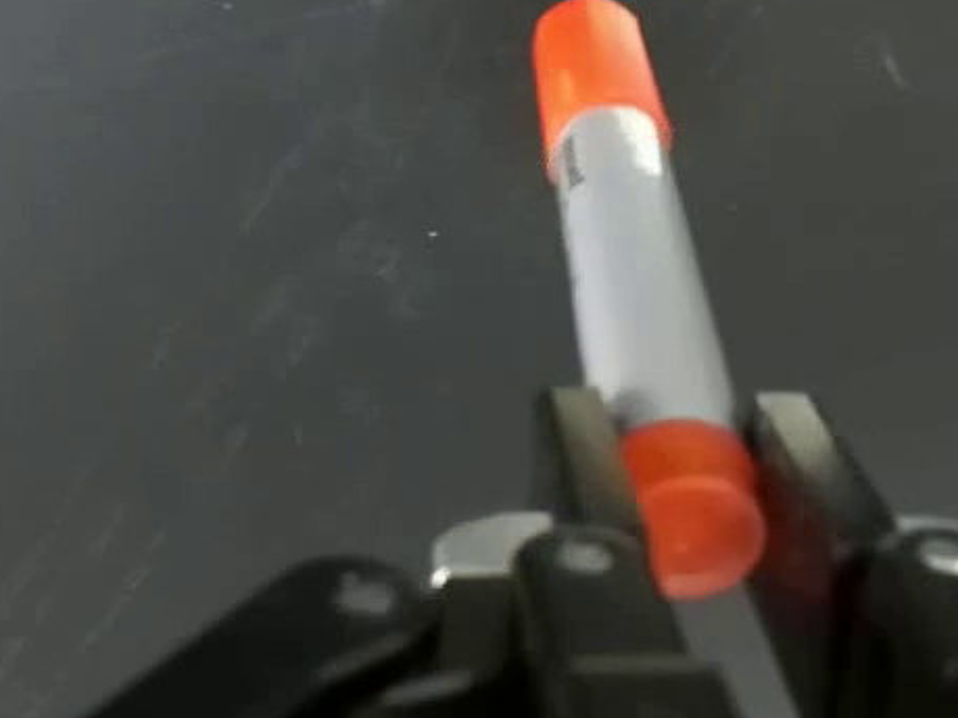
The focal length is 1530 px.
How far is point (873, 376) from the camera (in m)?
0.497
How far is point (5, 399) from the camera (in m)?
0.444
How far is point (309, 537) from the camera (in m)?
0.474
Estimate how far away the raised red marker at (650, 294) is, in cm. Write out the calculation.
Actual size ≈ 1.7 cm
Opposite edges: (574, 313), (701, 282)
Size in the image = √((701 − 574)² + (313 − 282)²) = 131 px
Depth = focal length × actual size / size in the image = 1530 × 1.7 / 131 = 19.9 cm
